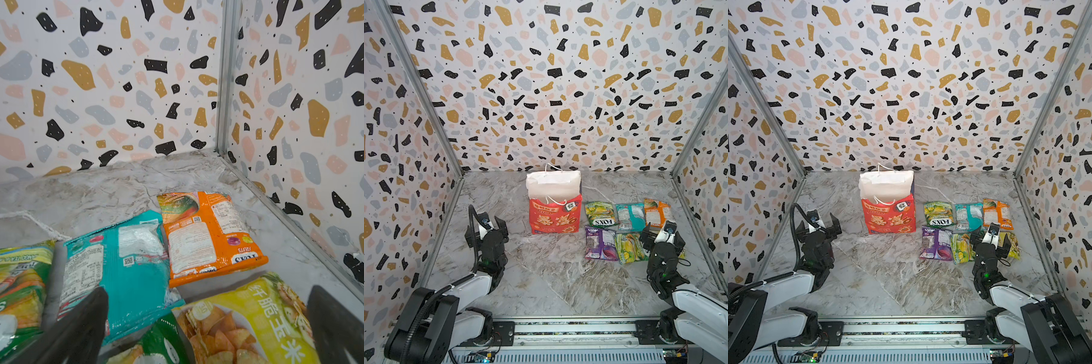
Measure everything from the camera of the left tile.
Compared with the fingertips, the yellow packet at 252,318 sits off to the side by 3.8 cm right.
Only counting the approach direction, the yellow packet at 252,318 is forward of the fingertip plane by 5.0 cm.
In the gripper's frame, the yellow packet at 252,318 sits relative to its pointing line, up or down, at 9.7 cm down.
